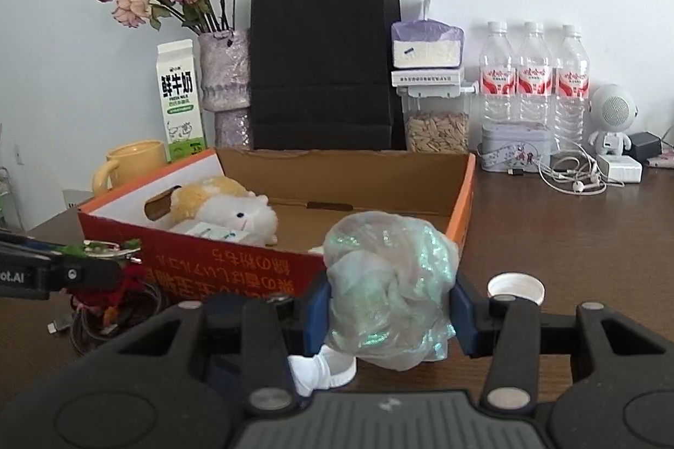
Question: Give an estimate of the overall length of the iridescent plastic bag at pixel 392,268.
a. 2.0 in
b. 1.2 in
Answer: a.

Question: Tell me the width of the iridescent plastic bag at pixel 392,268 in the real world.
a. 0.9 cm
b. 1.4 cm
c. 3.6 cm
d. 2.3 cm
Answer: c.

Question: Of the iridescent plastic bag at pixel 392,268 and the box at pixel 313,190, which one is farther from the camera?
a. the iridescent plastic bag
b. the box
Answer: b.

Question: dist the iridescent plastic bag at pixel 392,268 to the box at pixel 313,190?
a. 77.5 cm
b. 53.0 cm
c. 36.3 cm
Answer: c.

